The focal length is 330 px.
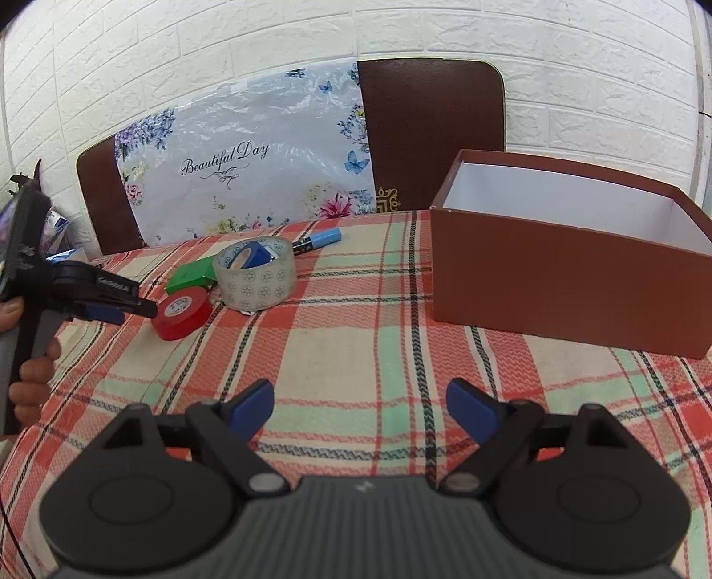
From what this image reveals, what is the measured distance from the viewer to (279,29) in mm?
360

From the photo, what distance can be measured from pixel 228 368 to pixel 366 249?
21.7cm

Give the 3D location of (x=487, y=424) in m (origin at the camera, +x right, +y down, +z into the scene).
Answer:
(0.039, 0.037, 0.096)

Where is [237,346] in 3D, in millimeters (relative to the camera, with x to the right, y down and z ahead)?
(-113, 34, 281)

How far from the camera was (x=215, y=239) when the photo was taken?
50.5cm

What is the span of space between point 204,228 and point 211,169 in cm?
11.6

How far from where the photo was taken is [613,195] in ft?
0.941

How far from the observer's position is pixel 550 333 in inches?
9.51

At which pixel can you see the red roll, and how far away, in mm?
(183, 312), 309 mm

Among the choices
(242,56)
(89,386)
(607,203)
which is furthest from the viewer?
(242,56)

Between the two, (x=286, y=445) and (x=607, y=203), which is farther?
(x=607, y=203)

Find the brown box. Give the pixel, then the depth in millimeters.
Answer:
(565,276), 203 millimeters

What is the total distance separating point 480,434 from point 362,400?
0.131m

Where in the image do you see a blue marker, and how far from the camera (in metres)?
(318, 238), 0.409 metres

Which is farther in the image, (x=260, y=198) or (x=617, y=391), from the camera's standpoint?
(x=260, y=198)

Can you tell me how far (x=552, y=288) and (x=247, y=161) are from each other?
1.531 feet

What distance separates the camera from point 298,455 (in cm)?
19.0

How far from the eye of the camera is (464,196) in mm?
367

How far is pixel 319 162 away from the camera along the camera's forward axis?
1.534 ft

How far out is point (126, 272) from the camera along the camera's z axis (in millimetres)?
465
